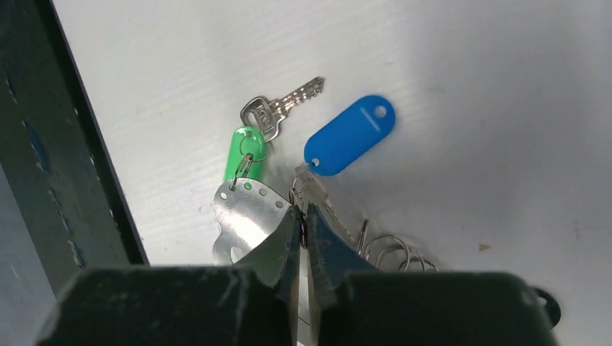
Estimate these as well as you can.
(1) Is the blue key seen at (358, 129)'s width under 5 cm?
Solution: Yep.
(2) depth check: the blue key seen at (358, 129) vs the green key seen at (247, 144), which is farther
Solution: The green key.
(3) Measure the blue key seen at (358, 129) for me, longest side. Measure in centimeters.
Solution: About 5.0 cm.
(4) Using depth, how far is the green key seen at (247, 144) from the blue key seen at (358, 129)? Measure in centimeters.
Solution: About 6.6 cm.
